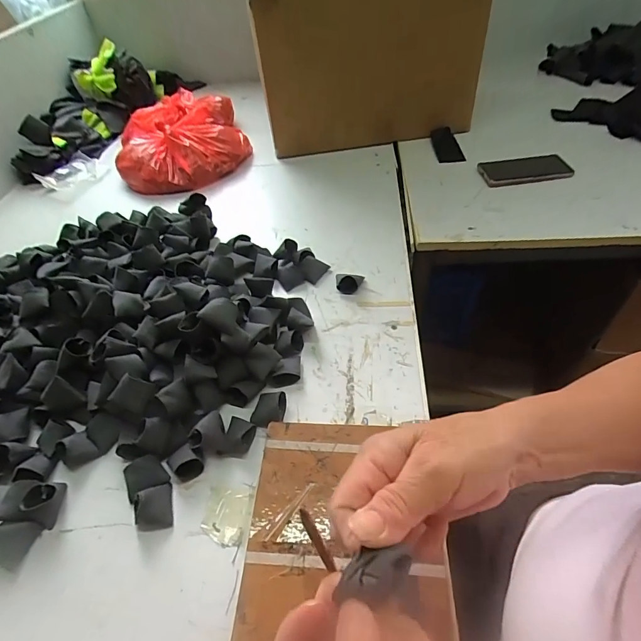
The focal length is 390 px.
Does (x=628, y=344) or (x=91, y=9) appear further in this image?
(x=91, y=9)

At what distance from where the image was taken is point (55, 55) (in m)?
1.022

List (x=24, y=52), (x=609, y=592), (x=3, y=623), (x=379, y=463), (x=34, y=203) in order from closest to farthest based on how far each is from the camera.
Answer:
(x=379, y=463) → (x=609, y=592) → (x=3, y=623) → (x=34, y=203) → (x=24, y=52)

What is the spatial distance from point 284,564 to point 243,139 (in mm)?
842

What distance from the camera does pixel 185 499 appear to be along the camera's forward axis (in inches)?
16.30

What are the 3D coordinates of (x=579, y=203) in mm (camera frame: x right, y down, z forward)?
(468, -211, 713)

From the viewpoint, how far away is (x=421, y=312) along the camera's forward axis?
42.70 inches

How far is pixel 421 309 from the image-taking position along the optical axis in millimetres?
1080

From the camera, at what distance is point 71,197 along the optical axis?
83.3 cm

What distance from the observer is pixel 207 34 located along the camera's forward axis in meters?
1.032

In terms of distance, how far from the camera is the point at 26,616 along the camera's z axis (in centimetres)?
35.6

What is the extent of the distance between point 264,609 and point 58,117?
1.165 m

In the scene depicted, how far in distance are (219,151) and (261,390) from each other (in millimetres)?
599

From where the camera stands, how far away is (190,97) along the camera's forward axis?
1.001m

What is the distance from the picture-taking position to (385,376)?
0.498 metres

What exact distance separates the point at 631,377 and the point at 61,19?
1.428 meters

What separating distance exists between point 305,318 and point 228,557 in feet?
0.930

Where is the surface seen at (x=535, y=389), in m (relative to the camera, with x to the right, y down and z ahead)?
(0.589, 0.191, 1.083)

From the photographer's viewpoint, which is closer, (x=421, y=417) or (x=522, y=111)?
(x=421, y=417)

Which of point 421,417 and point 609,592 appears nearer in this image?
point 609,592

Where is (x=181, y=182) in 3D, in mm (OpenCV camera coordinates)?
(-290, -288, 823)

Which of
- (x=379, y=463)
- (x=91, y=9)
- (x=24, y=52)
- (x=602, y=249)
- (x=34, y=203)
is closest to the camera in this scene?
(x=379, y=463)

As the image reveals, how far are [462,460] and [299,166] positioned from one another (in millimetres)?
804
